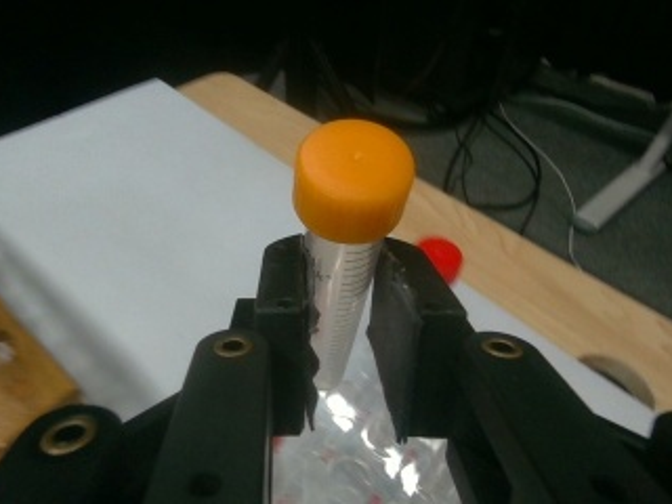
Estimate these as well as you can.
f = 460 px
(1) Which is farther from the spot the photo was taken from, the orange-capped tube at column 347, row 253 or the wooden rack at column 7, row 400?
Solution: the wooden rack
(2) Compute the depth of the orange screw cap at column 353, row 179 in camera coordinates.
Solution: approx. 7 cm
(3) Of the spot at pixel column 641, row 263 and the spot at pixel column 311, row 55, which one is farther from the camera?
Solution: the spot at pixel column 311, row 55
